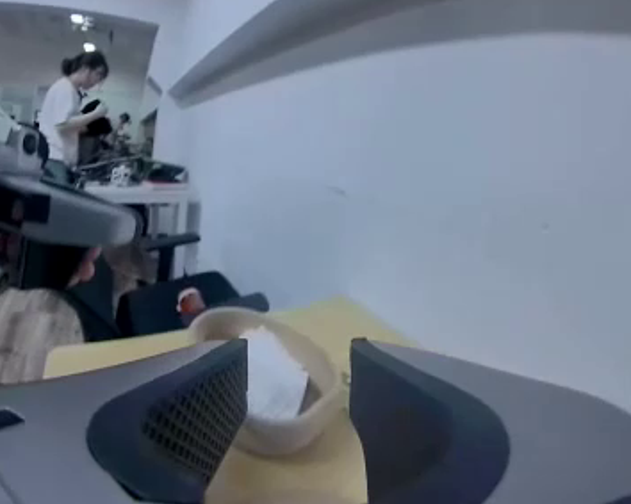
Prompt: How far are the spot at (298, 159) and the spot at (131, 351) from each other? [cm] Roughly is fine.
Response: 65 cm

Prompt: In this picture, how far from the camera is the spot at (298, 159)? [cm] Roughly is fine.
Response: 78 cm

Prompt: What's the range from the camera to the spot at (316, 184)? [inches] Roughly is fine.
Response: 29 in

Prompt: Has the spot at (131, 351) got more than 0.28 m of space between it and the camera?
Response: yes

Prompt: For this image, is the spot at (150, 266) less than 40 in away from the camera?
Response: no

